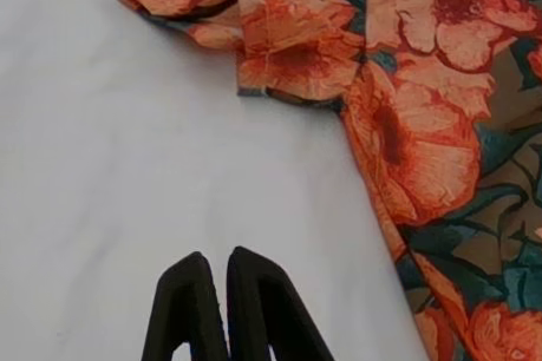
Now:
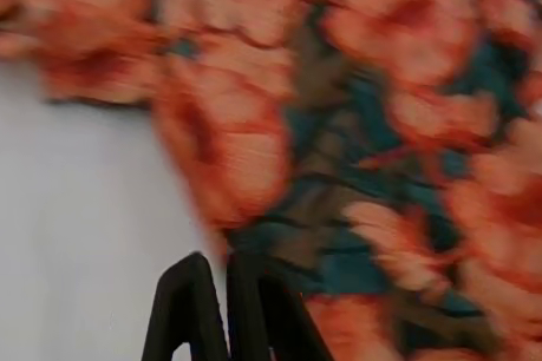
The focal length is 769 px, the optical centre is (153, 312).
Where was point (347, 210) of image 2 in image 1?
[537, 231]
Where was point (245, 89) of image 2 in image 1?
[440, 104]
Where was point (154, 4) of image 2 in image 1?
[358, 19]
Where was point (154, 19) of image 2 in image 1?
[356, 31]
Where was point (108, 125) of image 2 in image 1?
[300, 121]
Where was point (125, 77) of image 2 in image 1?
[321, 75]
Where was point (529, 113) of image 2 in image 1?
out of view
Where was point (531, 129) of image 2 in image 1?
out of view
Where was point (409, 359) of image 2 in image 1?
out of view
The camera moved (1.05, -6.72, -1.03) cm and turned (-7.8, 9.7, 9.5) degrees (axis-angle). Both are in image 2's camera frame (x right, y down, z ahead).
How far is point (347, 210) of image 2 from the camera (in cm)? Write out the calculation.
Match in image 1: (537, 231)
Lens distortion: small
With the camera's turn undone = (537, 231) rotated by (7.8, -9.7, -9.5) degrees = (368, 82)
Disparity in y = 82 − 210 = -128 px
Pixels from centre = 82 − 312 = -230 px
Depth = (focal length × move down − pixels from centre × move ahead) / disparity = (769 × (-6.72) − (-230) × (-1.03)) / (-128) = (-5167.68 − 236.9) / (-128) = -5404.58 / (-128) = 42.2 cm
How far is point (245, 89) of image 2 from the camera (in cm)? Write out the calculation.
Match in image 1: (440, 104)
Lens distortion: small
With the camera's turn undone = (440, 104) rotated by (7.8, -9.7, -9.5) degrees = (264, -36)
Disparity in y = -36 − 89 = -125 px
Pixels from centre = -36 − 312 = -348 px
Depth = (focal length × move down − pixels from centre × move ahead) / disparity = (769 × (-6.72) − (-348) × (-1.03)) / (-125) = (-5167.68 − 358.44) / (-125) = -5526.12 / (-125) = 44.2 cm
